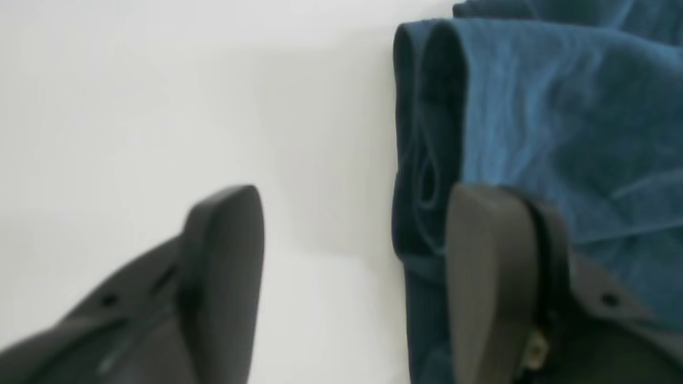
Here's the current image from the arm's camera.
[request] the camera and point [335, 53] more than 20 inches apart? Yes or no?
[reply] No.
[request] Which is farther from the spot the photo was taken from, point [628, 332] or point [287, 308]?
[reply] Point [287, 308].
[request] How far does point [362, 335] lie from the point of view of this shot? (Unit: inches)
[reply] About 7.6 inches.
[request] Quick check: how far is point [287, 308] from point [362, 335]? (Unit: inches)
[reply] About 1.2 inches.
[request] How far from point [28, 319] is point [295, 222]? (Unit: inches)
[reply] About 3.9 inches.
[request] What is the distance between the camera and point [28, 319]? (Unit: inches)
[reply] About 7.2 inches.
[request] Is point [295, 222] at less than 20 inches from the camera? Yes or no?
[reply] Yes.
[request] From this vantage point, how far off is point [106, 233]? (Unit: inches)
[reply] About 7.3 inches.
